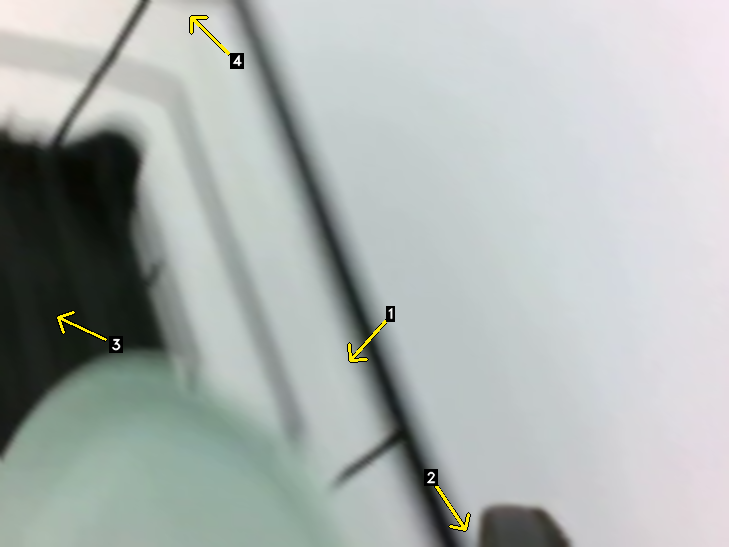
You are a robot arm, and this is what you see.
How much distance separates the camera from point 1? Its depth is about 498 millimetres.
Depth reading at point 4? It's 546 millimetres away.
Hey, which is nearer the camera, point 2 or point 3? Point 3 is closer to the camera.
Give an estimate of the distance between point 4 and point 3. About 199 millimetres apart.
